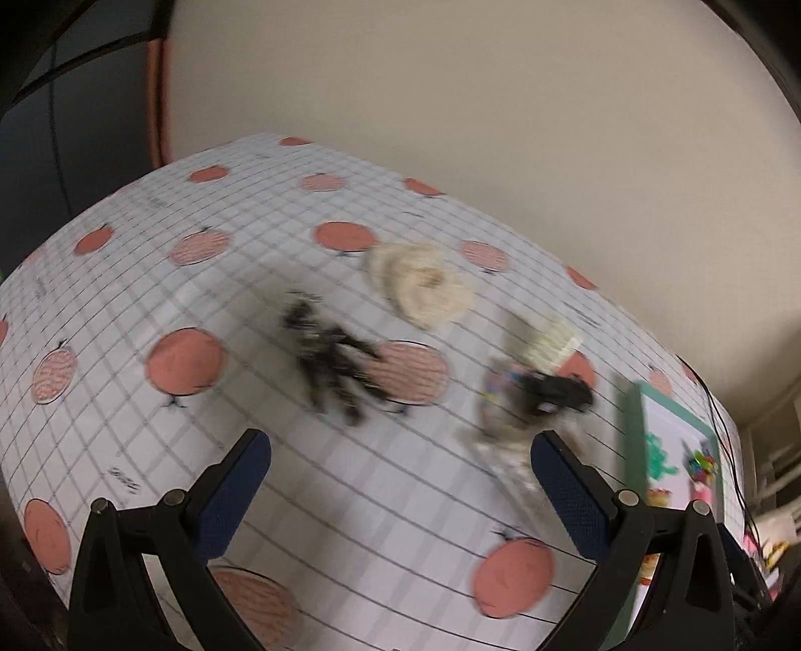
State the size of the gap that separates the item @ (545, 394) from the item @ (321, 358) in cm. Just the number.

10.7

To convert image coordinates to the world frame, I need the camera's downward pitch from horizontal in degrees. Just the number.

48

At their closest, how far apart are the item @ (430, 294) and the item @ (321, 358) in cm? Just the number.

5.7

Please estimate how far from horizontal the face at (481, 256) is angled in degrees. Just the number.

0

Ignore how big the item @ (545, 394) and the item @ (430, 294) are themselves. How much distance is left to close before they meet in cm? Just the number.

7.7

